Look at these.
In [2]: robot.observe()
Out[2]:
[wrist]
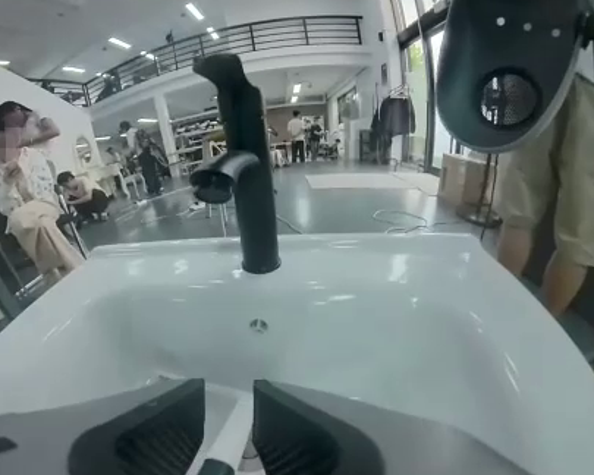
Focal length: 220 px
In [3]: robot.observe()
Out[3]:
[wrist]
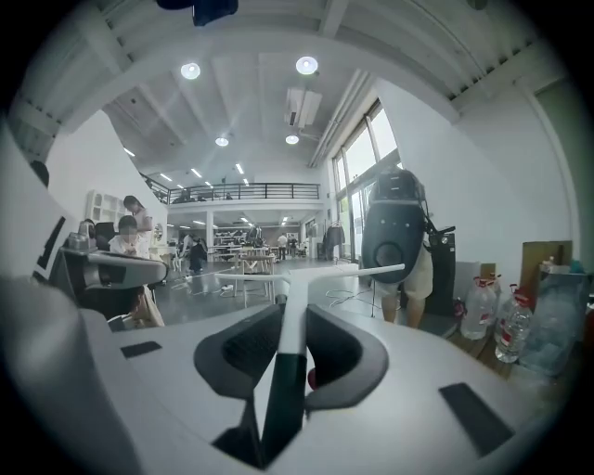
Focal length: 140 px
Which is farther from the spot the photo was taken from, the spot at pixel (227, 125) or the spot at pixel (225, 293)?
The spot at pixel (227, 125)

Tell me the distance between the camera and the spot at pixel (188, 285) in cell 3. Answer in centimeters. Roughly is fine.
About 236 cm

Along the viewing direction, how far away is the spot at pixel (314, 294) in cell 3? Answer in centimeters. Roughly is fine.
About 202 cm

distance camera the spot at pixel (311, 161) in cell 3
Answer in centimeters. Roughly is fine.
About 551 cm

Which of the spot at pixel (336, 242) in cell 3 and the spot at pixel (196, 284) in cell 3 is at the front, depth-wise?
The spot at pixel (196, 284) in cell 3

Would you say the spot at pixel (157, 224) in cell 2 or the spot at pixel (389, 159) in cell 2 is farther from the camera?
The spot at pixel (389, 159) in cell 2

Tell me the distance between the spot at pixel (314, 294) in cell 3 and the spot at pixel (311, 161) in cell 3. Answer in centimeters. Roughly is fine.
About 536 cm

